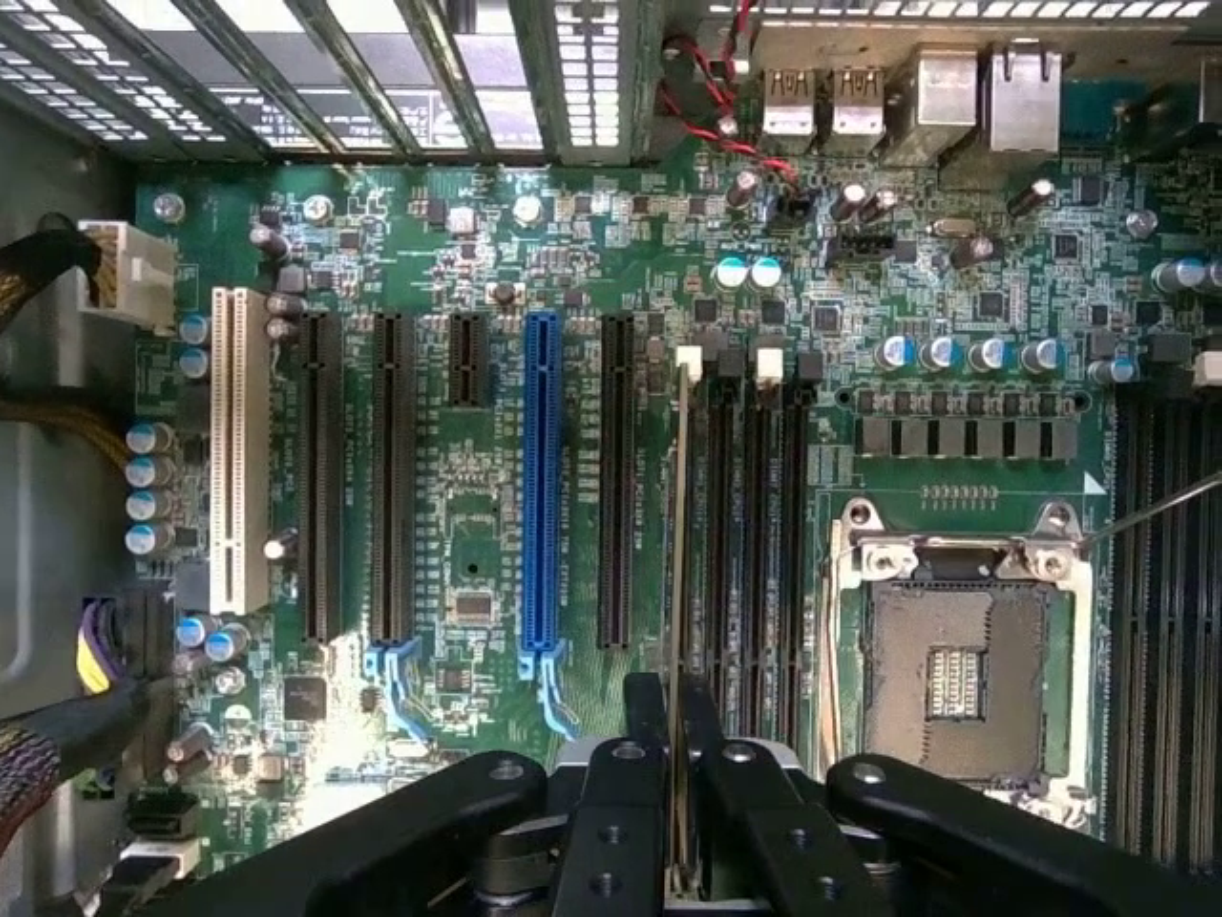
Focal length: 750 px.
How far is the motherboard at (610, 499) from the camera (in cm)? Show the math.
Real span ~ 27.2 cm
Edge pixels: (135, 521), (1112, 477)
Apparent span = sqrt((1112 - 135)**2 + (521 - 477)**2) = 978 px
Depth = focal length * real span / apparent span = 750 * 27.2 / 978 = 20.9 cm
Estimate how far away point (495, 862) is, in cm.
9.4
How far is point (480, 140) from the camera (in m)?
0.196
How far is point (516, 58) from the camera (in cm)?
16.1
